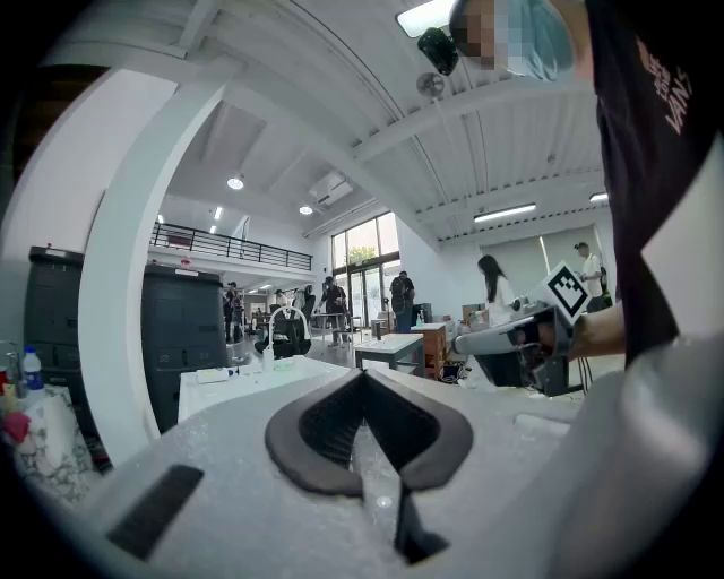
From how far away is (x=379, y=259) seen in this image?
5.938 m

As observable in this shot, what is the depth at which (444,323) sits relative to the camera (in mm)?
2625

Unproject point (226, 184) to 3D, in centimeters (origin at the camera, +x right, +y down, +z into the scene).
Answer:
(-447.2, -335.5, 429.0)

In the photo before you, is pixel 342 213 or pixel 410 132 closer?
pixel 410 132

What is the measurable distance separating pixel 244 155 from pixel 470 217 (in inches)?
248.21

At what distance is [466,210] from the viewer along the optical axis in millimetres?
2736

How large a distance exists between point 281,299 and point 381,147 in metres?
5.133

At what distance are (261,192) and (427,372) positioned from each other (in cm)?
741.6

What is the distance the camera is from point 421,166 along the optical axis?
1.962 meters

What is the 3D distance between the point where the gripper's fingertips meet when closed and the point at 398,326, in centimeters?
422.7

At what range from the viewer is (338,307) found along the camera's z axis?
11.738 ft

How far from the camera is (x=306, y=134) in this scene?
3.887ft

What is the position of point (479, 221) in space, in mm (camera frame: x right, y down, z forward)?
(2225, -1232, 2759)

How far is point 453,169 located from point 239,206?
20.512 ft

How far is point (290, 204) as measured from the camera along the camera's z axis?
6.321 m

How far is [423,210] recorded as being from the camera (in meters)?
3.101

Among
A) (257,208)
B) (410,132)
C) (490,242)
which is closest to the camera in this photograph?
(410,132)

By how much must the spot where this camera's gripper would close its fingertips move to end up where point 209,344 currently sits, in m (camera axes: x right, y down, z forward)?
(-0.890, 0.288, 0.660)

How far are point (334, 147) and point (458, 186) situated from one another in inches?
80.36

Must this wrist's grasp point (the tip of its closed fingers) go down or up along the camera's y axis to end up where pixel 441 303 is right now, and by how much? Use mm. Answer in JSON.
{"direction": "down", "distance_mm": 454}

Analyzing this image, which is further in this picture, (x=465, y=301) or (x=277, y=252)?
(x=277, y=252)

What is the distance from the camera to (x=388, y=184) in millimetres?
2252

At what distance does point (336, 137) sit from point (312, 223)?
631.6 cm

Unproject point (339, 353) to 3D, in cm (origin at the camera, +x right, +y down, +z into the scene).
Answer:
(-43.1, 133.5, 321.6)

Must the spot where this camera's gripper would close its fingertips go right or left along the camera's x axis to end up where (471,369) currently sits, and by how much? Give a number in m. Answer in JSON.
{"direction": "right", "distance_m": 1.707}

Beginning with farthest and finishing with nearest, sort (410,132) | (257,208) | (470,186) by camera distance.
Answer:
(257,208), (470,186), (410,132)
